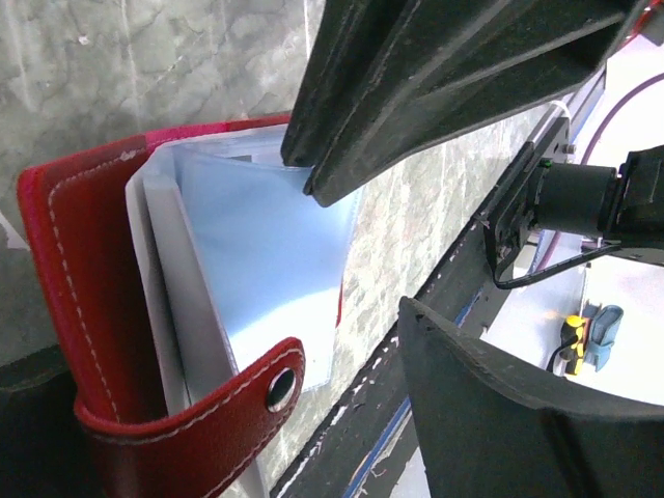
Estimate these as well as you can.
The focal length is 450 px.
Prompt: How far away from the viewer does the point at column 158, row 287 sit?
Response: About 3.9 inches.

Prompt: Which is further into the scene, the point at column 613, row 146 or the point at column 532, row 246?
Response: The point at column 613, row 146 is further away.

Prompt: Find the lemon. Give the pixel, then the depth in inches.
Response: I can't tell, because I don't see any lemon.

